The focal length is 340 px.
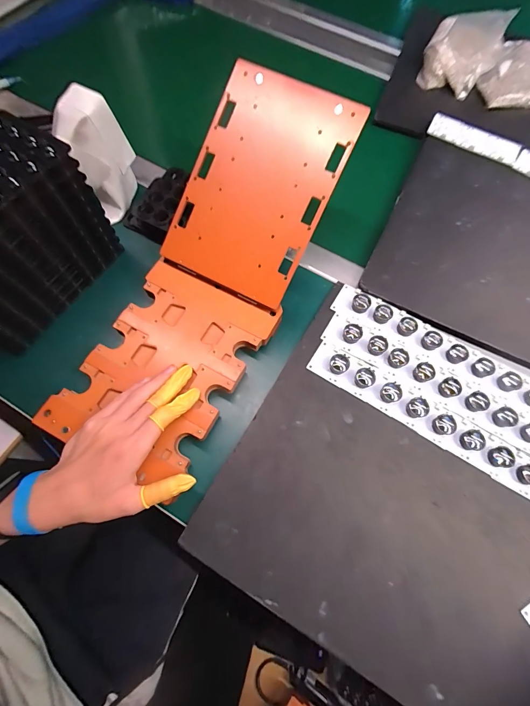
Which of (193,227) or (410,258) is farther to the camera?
(410,258)

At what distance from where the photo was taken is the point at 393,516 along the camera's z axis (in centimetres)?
35.3

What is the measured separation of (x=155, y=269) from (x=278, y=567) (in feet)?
1.187

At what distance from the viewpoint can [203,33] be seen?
70.9 centimetres

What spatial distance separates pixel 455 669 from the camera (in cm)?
31.3

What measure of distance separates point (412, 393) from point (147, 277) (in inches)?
13.79

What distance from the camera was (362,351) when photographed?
420 millimetres

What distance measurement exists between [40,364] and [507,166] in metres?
0.729

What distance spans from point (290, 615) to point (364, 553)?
0.303ft

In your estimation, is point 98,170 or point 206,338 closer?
point 206,338

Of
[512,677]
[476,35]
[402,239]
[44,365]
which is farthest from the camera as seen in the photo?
[476,35]

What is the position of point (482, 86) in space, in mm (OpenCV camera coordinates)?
(378, -463, 588)

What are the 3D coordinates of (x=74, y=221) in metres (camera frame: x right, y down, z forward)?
(-0.213, -0.147, 0.378)

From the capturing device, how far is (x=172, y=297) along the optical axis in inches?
16.18

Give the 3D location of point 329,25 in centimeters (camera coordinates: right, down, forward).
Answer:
(12.6, -63.4, 65.4)

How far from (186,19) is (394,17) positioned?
655 millimetres

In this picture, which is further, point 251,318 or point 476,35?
point 476,35

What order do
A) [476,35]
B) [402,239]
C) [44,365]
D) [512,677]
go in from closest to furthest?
[512,677] < [44,365] < [402,239] < [476,35]

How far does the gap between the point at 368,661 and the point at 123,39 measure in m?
1.118

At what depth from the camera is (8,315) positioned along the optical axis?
375 mm

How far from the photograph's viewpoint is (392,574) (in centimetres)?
33.8

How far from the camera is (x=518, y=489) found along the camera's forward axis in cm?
37.0

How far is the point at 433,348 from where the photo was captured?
421 millimetres
